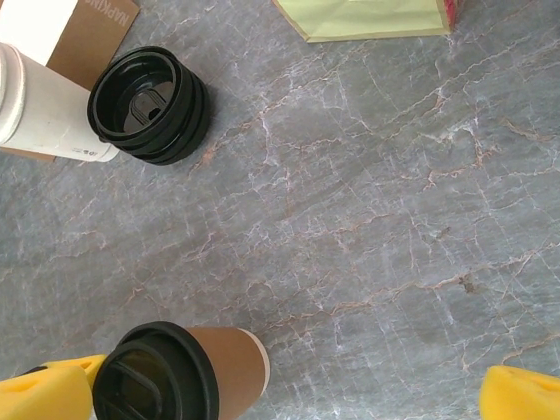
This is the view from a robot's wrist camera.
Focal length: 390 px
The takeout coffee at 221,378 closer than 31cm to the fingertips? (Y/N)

Y

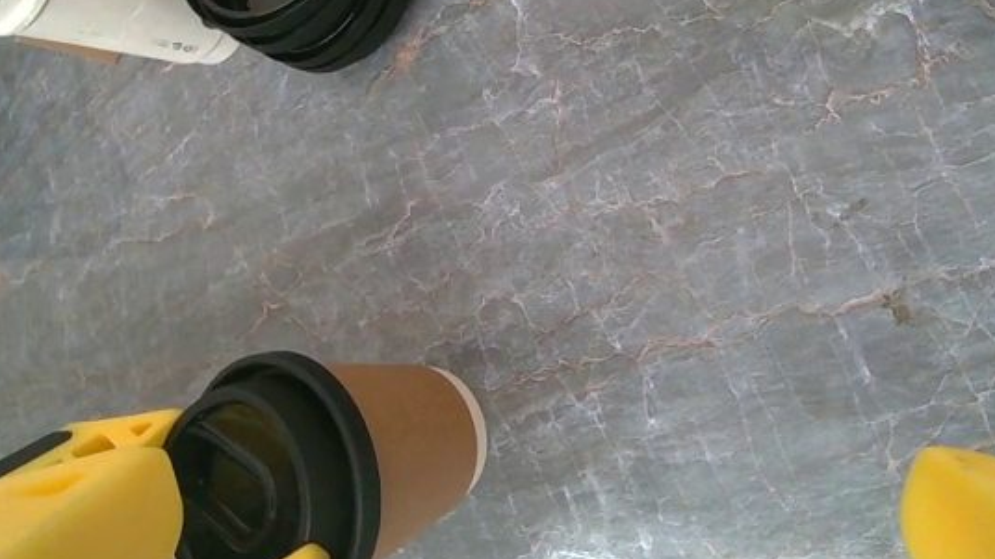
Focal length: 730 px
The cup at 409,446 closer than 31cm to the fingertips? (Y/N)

Y

